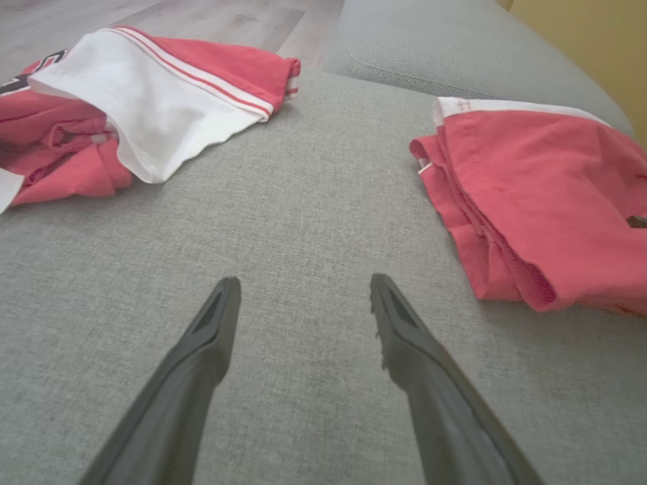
> Would you say pixel (559, 204) sits under 15 inches away from the camera? (yes/no)
Yes.
> Would you say pixel (328, 311) sits under 8 inches away from the camera? (yes/no)
Yes.
> Would you say pixel (466, 180) sits under 4.8 inches away from the camera? (yes/no)
No.
